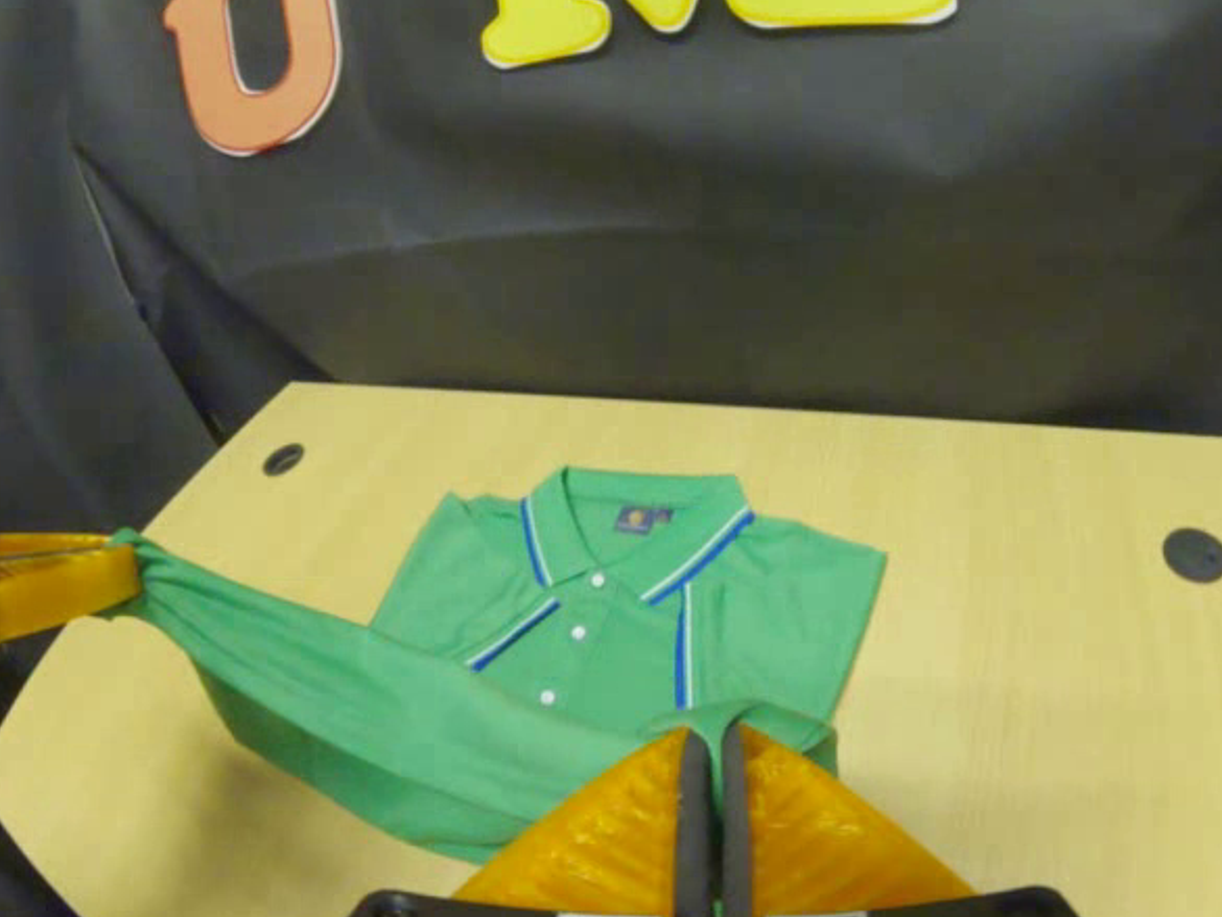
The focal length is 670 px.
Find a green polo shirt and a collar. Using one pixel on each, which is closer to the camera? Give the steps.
Green polo shirt: at (613, 610), depth ≈ 43.6 cm
Collar: at (707, 502), depth ≈ 50.3 cm
Comparison: 43.6 < 50.3
Closer: green polo shirt
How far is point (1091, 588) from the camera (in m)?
0.392
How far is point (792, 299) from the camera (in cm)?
51.7
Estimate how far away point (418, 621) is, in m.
0.435
